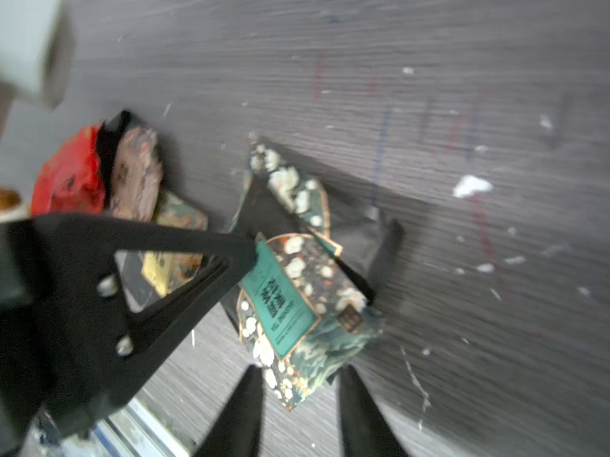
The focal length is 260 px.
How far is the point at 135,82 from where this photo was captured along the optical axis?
0.605 feet

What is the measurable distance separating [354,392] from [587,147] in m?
0.099

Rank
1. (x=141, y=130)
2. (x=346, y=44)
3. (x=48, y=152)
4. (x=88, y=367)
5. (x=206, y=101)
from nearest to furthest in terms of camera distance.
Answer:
(x=88, y=367)
(x=346, y=44)
(x=206, y=101)
(x=141, y=130)
(x=48, y=152)

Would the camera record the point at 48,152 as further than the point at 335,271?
Yes

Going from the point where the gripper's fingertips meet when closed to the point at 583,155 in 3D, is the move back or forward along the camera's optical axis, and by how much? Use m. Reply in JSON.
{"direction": "back", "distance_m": 0.017}

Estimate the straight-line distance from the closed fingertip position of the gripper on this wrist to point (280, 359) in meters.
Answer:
0.028

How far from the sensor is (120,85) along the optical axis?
194 millimetres

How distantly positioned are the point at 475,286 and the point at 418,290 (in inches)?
0.75

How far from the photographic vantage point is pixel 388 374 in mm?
109

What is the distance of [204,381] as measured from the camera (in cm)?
16.4

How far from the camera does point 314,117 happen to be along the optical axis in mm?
120

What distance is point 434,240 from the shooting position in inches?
3.86

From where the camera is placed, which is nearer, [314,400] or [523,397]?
[523,397]

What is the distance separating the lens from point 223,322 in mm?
154

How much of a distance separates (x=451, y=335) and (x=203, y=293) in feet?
0.338

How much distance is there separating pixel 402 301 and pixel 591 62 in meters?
0.091

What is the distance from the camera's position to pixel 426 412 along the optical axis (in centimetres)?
10.2

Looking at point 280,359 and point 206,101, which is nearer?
point 280,359

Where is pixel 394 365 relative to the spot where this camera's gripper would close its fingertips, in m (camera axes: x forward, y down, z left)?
(0.012, 0.003, -0.037)

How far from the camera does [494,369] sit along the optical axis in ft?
0.298

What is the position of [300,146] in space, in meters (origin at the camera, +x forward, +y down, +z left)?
(0.124, -0.037, 0.002)

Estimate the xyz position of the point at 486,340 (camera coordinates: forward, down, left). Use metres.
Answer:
(0.092, 0.038, -0.065)

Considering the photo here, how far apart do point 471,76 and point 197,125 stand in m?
0.141

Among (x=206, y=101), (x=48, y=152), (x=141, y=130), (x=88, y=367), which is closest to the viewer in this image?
(x=88, y=367)

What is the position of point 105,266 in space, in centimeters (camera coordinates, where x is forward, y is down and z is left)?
(8.4, 1.2, 6.5)

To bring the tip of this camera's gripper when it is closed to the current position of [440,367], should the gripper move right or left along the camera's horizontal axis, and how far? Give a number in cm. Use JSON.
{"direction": "right", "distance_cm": 5.2}

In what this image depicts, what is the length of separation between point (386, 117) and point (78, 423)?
146 millimetres
